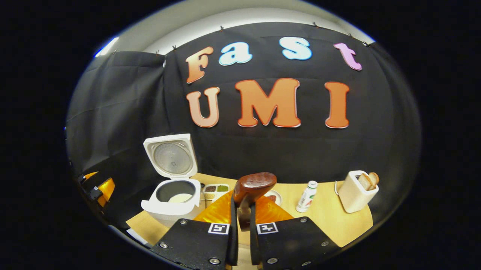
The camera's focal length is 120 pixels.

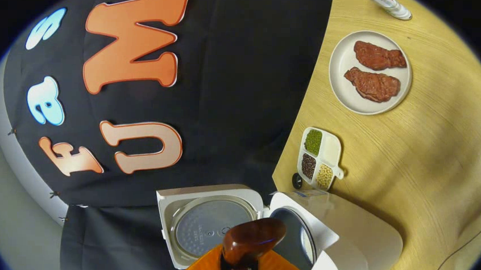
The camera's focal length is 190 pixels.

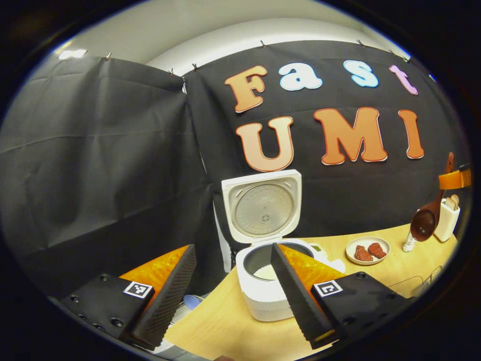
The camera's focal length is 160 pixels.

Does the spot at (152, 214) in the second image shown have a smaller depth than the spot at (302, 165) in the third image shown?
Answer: No
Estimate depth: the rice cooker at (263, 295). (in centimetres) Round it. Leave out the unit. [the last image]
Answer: 24
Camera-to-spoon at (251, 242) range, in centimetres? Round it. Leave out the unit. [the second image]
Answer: 8
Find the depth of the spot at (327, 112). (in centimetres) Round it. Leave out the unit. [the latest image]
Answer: 62
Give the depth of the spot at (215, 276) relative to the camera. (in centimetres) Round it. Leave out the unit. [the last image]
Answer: 105
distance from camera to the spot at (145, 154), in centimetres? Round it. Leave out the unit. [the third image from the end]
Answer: 81
